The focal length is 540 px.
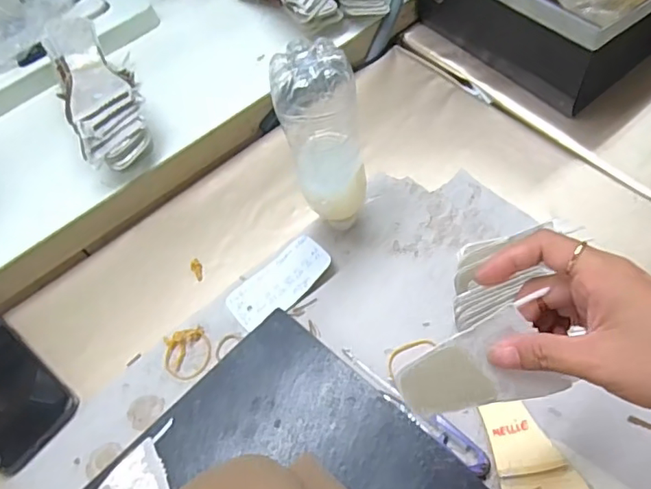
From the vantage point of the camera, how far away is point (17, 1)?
0.707 meters

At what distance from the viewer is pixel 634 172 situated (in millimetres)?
540

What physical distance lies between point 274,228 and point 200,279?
0.090m

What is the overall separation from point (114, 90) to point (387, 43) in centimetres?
32.9

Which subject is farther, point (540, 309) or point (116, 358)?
point (116, 358)

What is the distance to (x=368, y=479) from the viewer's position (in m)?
0.399

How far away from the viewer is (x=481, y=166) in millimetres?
563

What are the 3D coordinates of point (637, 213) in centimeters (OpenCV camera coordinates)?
(29.7, -2.9, 49.9)

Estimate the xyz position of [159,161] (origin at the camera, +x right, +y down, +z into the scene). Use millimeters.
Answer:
(-180, -91, 600)

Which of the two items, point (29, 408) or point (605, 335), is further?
point (29, 408)

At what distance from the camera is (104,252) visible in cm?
58.7

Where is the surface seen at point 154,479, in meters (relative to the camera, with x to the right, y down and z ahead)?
(-0.130, 0.179, 0.420)

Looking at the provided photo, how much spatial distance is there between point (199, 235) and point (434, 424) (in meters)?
0.303

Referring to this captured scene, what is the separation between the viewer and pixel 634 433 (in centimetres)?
40.3

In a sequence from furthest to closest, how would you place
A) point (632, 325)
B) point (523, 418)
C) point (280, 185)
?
point (280, 185) > point (523, 418) > point (632, 325)

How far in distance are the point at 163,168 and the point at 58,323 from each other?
0.189 m

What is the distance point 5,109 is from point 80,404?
38.1 cm

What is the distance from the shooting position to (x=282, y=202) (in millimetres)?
576

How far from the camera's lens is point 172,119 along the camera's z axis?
0.634 meters

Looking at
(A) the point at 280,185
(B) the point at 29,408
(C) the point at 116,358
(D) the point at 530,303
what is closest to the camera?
(D) the point at 530,303

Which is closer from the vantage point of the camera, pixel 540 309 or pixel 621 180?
pixel 540 309

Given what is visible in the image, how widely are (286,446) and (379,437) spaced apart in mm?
72

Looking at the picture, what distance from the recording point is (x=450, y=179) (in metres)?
0.555
